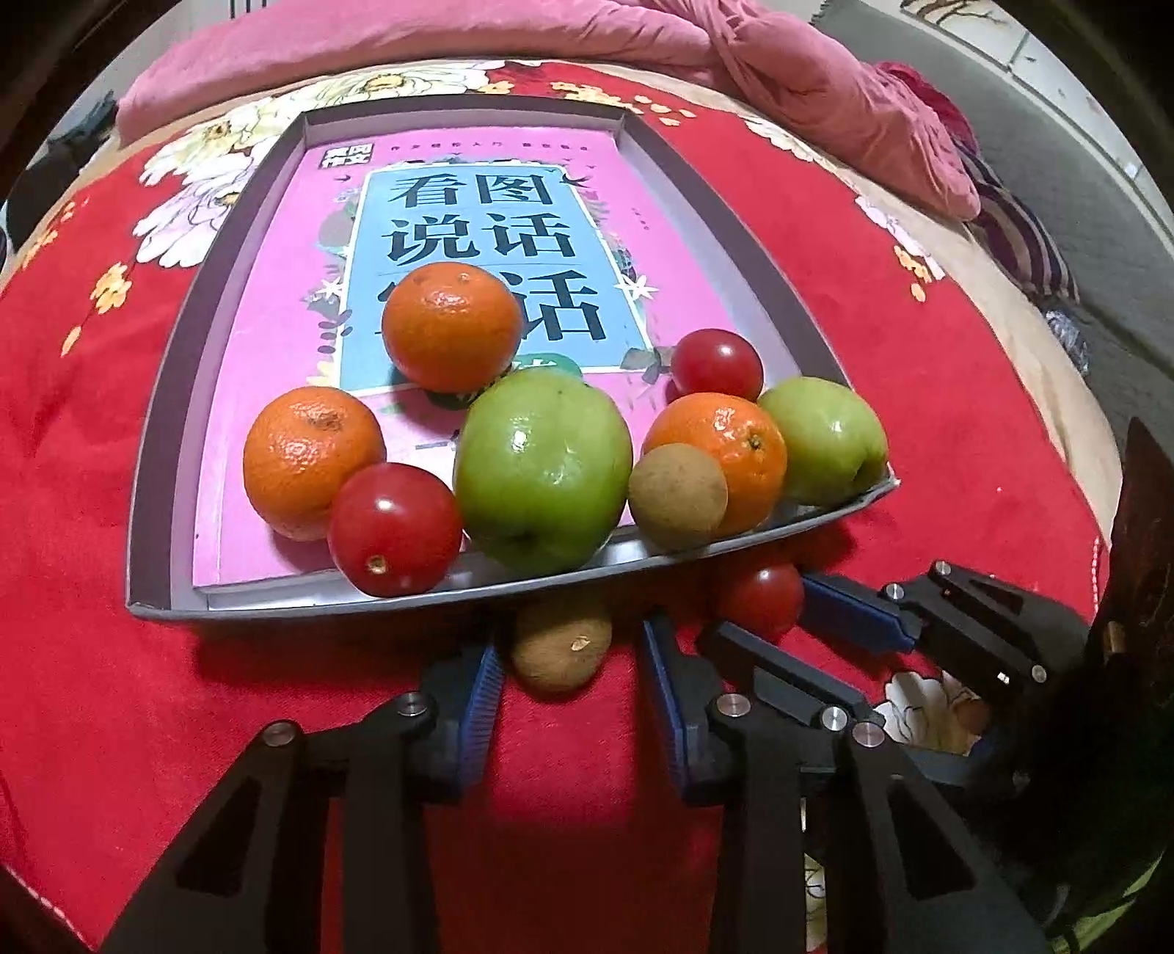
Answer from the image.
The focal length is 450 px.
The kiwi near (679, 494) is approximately 0.02 m in width.
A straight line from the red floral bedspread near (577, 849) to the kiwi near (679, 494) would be 0.10 m long.
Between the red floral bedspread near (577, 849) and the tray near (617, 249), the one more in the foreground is the red floral bedspread.
